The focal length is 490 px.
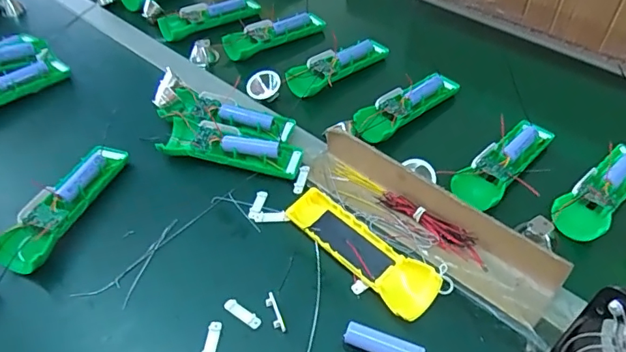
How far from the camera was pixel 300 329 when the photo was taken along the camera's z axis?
1.442 feet

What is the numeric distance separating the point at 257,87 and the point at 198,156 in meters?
0.152

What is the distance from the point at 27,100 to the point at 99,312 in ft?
1.249

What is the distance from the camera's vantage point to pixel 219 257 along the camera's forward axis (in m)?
0.501

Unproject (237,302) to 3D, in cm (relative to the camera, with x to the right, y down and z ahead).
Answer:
(-6.9, 11.6, 45.5)

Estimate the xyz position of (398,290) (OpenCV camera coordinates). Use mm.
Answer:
(77, 104, 455)

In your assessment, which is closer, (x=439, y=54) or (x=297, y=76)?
(x=297, y=76)

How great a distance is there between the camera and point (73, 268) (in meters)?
0.499

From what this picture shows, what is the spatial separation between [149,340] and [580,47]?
74.2 centimetres

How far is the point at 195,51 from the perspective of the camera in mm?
743

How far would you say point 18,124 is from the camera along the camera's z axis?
65.9cm

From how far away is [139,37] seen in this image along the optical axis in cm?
80.3

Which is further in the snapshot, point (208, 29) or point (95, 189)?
point (208, 29)

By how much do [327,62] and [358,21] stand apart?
381mm

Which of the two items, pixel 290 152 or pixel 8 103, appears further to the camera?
pixel 8 103

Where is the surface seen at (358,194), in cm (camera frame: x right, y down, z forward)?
(5.0, 2.0, 54.1)

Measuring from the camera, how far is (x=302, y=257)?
1.612 ft

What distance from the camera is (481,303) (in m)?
0.459

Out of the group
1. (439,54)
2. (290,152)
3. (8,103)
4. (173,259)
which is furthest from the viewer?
(439,54)

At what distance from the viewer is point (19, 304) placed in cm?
46.9

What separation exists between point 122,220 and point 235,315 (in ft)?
0.603

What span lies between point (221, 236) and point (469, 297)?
25.2 centimetres

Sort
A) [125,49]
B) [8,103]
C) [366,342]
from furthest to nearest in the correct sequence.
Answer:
1. [125,49]
2. [8,103]
3. [366,342]
